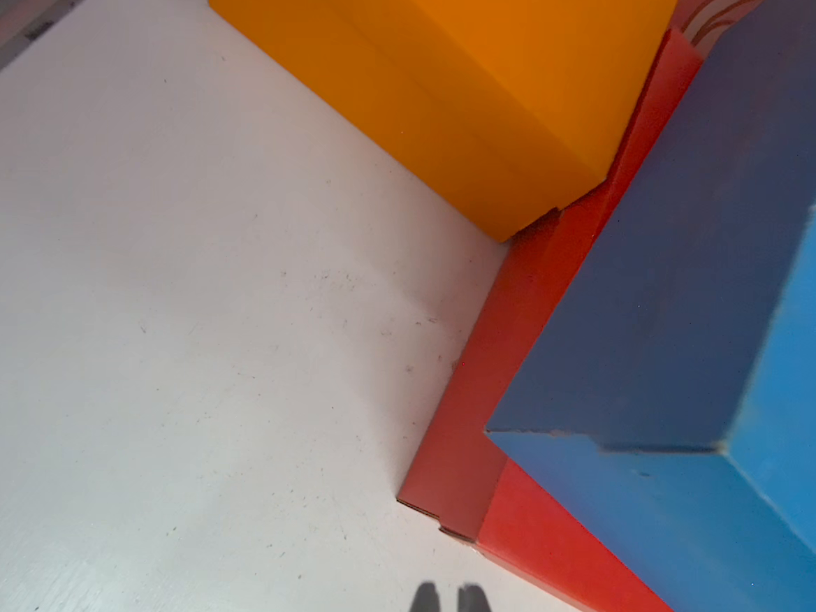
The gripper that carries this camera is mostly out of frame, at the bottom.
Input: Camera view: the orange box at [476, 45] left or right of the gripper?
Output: right
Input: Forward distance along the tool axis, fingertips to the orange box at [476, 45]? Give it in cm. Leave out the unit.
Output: 21.7
